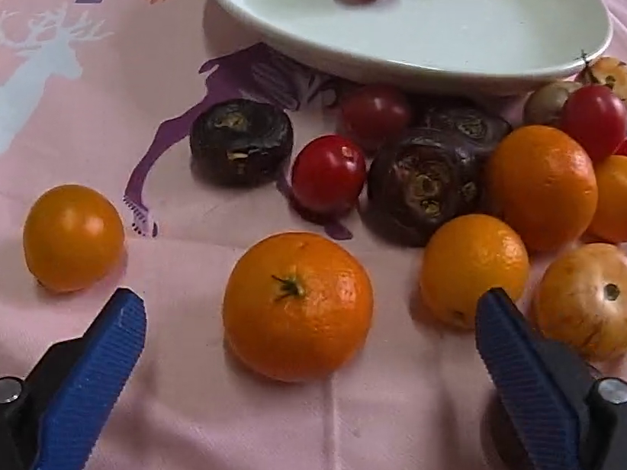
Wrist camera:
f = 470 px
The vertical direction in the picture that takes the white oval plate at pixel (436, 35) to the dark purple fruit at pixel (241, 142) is down.
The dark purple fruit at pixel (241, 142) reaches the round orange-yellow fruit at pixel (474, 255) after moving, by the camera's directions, 8 cm to the right, 4 cm down and 5 cm back.
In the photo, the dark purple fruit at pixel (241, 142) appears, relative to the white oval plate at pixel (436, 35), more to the left.
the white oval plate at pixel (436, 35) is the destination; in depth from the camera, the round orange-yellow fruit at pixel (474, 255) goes farther
